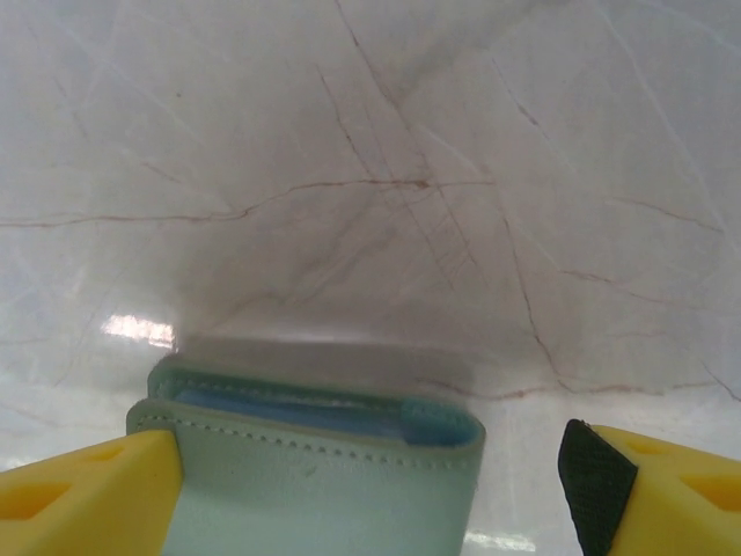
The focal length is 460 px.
The gap between the jaw tips and the card holder seen at [324, 487] is about 1.2 centimeters.
